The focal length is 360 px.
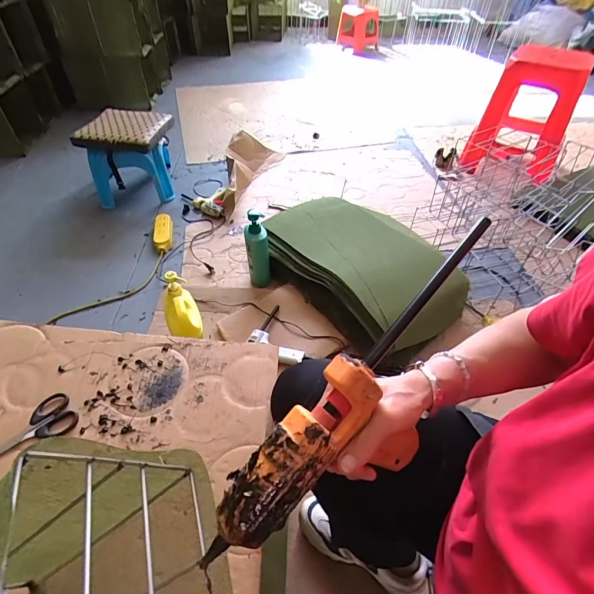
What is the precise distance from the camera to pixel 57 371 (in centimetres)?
55.3

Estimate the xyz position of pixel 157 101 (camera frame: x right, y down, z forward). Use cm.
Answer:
(-81.6, -114.7, 213.5)

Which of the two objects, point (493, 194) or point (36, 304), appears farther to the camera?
point (493, 194)

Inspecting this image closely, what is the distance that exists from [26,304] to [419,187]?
1506mm

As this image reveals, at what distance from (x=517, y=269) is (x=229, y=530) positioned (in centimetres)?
122.5

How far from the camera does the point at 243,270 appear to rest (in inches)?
47.77

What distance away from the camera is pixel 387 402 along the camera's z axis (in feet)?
1.005

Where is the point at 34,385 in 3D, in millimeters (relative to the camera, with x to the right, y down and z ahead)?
(-386, 130, 537)

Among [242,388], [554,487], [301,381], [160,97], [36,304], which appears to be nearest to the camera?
[554,487]

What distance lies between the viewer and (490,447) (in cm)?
33.2

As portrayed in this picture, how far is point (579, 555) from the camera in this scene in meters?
0.215

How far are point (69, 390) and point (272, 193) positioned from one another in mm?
1184

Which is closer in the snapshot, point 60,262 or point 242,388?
point 242,388

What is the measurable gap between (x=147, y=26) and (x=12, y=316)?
5.627 feet

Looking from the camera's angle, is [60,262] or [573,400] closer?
[573,400]

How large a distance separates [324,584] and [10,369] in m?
0.639

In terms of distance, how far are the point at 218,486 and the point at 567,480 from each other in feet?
1.201

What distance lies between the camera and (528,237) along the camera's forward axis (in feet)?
3.873

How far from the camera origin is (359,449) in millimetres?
287

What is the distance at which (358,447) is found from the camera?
288 millimetres

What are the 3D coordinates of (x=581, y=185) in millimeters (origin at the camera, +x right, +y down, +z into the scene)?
(898, -352, 1149)

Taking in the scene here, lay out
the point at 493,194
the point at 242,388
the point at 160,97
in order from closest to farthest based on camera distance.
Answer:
the point at 242,388 < the point at 493,194 < the point at 160,97

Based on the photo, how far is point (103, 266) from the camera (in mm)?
1221
